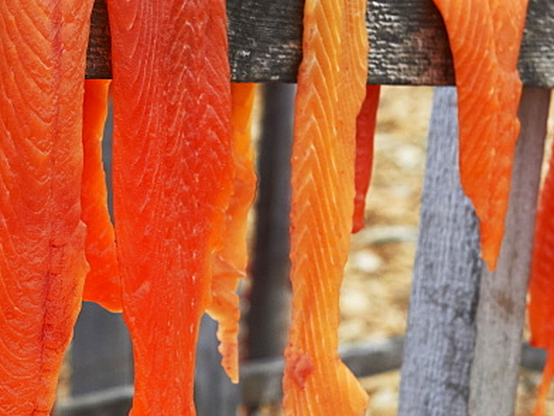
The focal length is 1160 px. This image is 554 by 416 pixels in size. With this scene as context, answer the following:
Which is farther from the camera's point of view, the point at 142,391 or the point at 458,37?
the point at 458,37

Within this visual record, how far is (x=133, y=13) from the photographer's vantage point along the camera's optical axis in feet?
4.73

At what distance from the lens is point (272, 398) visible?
14.3ft

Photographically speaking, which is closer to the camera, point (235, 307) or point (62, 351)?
point (62, 351)

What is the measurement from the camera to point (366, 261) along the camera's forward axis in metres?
8.77

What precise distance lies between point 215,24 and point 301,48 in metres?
0.21

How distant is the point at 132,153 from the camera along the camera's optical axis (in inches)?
59.9

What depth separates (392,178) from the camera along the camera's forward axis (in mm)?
9663

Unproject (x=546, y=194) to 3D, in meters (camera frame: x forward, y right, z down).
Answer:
(2.36, 0.53, -0.03)

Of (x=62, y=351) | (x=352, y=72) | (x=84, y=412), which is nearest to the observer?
(x=62, y=351)

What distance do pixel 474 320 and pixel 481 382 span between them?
13 centimetres

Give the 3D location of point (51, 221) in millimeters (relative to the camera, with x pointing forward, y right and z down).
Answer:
(1391, -274, 16)

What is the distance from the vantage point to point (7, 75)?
1.33 metres

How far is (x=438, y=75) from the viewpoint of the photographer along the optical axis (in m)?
1.90

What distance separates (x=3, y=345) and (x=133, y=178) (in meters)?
0.29

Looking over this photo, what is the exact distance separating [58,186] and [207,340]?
2395 mm

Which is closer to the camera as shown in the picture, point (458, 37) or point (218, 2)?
point (218, 2)

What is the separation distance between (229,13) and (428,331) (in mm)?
876

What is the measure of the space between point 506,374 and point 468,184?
20.6 inches

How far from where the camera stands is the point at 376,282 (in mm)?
8568

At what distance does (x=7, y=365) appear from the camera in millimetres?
1395

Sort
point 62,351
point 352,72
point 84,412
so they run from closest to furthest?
point 62,351
point 352,72
point 84,412

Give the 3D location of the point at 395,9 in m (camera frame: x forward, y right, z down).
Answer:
(1.82, 0.18, -0.31)
